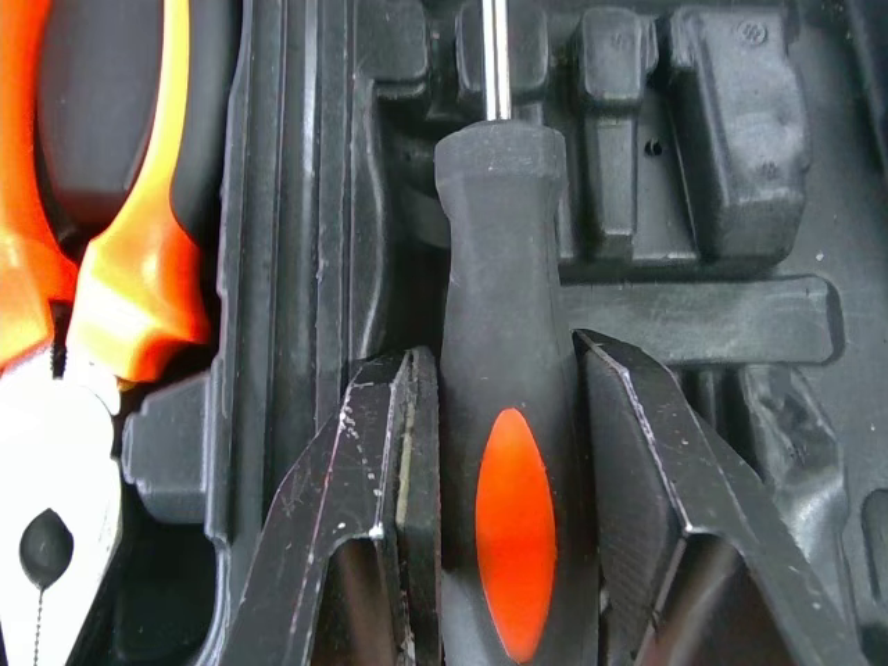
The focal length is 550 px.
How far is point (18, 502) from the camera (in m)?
0.09
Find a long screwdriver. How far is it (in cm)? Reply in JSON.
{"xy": [511, 458], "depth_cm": 7.7}
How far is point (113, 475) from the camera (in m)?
0.09
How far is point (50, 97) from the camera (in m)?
0.10
